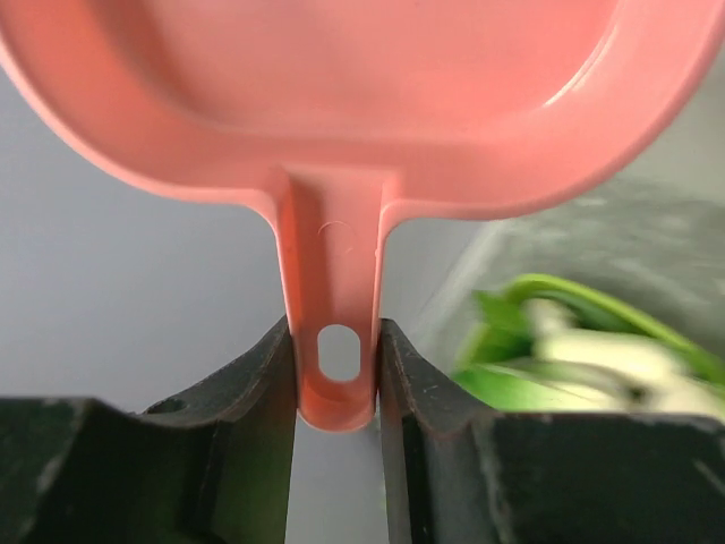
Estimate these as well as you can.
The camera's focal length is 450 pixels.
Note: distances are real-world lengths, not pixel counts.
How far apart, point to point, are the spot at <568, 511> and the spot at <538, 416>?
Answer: ~0.7 centimetres
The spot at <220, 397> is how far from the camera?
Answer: I'd say 8.3 centimetres.
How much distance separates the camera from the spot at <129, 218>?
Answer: The spot at <129, 218> sits about 48.1 centimetres away.
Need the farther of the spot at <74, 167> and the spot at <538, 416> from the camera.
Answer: The spot at <74, 167> sits farther back.
